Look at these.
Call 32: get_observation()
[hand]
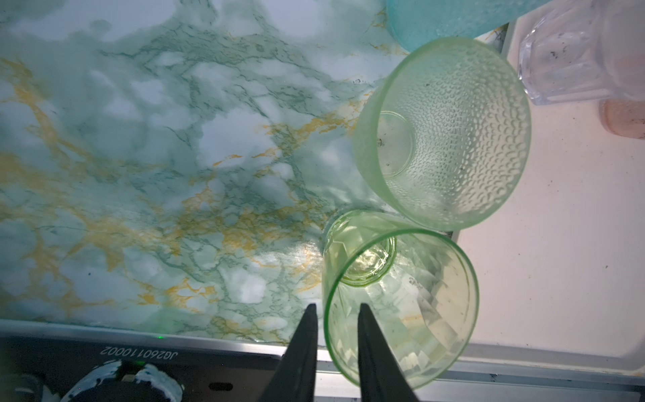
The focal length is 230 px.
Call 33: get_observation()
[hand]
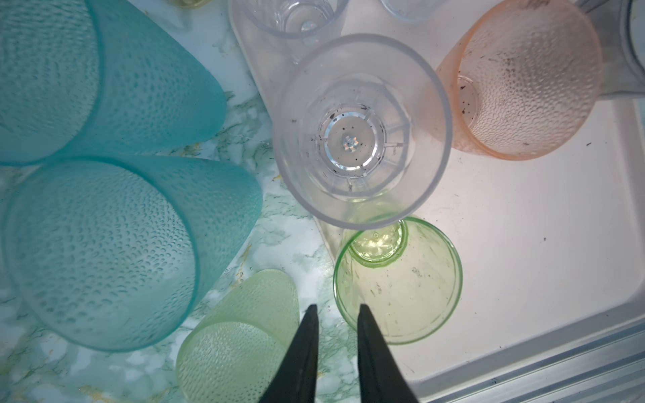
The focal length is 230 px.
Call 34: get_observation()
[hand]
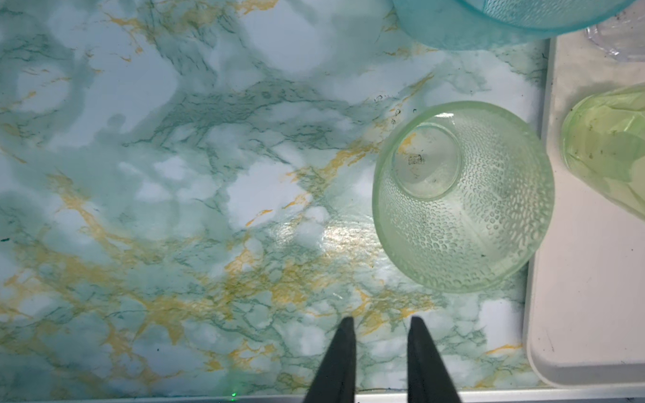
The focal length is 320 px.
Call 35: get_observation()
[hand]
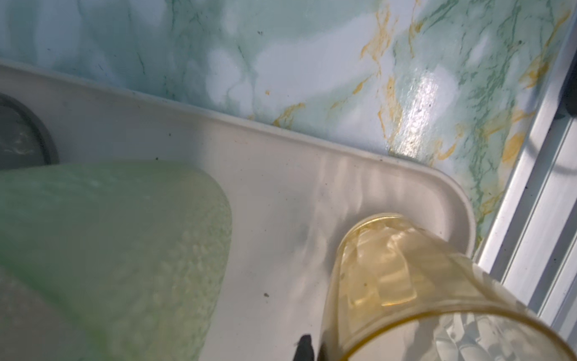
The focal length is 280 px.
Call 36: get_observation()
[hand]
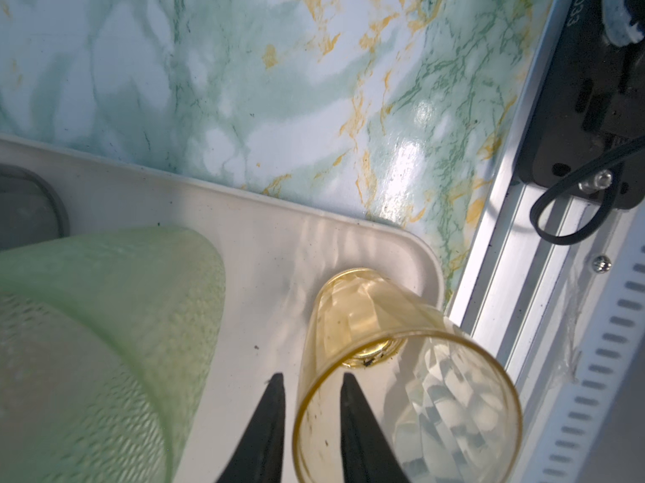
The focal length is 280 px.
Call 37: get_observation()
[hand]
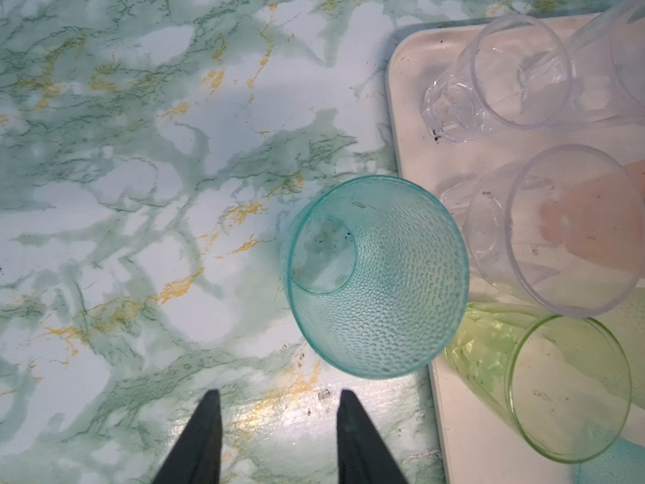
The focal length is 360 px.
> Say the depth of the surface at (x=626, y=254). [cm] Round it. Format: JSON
{"answer_cm": 22}
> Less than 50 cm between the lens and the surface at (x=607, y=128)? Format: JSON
{"answer": true}
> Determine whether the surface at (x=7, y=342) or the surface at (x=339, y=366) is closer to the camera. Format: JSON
{"answer": "surface at (x=339, y=366)"}
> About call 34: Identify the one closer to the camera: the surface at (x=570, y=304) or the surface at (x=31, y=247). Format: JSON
{"answer": "surface at (x=570, y=304)"}
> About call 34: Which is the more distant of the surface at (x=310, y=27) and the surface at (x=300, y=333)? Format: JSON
{"answer": "surface at (x=300, y=333)"}
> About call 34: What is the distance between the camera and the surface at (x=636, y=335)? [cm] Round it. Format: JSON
{"answer_cm": 21}
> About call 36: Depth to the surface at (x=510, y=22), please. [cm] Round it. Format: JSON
{"answer_cm": 14}
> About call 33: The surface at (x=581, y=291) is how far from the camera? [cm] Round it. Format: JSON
{"answer_cm": 21}
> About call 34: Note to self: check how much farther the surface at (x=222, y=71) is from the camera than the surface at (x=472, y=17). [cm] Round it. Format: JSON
{"answer_cm": 12}
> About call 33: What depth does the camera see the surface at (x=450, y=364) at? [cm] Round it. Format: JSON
{"answer_cm": 23}
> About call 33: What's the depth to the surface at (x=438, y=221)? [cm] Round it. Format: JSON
{"answer_cm": 20}
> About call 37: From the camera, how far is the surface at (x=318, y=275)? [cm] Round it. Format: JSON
{"answer_cm": 27}
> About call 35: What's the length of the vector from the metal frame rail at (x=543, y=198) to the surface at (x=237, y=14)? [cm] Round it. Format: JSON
{"answer_cm": 17}
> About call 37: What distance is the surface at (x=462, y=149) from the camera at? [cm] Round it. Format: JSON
{"answer_cm": 29}
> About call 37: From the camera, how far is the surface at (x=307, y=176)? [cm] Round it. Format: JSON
{"answer_cm": 26}
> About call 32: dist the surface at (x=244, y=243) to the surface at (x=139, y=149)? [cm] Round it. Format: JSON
{"answer_cm": 9}
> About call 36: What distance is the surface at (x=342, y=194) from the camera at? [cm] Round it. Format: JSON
{"answer_cm": 15}
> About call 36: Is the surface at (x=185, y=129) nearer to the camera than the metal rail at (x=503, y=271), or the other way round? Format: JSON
{"answer": "surface at (x=185, y=129)"}
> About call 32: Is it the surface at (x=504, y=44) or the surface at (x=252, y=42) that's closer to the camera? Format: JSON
{"answer": "surface at (x=252, y=42)"}
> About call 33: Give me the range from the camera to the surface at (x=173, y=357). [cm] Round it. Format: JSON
{"answer_cm": 23}
